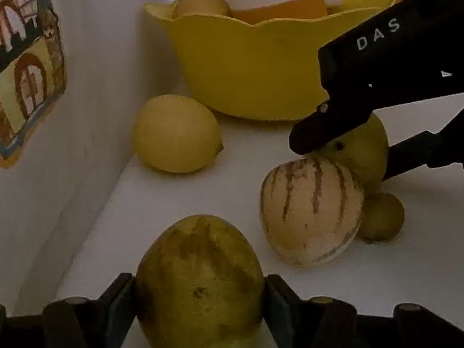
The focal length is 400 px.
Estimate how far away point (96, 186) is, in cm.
24.1
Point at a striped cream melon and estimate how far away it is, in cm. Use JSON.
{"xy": [310, 196], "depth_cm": 17.3}
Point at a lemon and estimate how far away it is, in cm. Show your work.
Location: (175, 133)
Endpoints: (132, 133), (220, 133)
Apparent size = 220 − 132 = 88 px
Physical size ≈ 5.8 cm
Depth = focal length × physical size ÷ apparent size = 400 × 5.8 ÷ 88 = 26.4 cm
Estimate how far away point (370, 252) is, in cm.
19.4
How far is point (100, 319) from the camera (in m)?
0.103
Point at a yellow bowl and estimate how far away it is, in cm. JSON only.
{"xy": [253, 72], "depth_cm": 27.6}
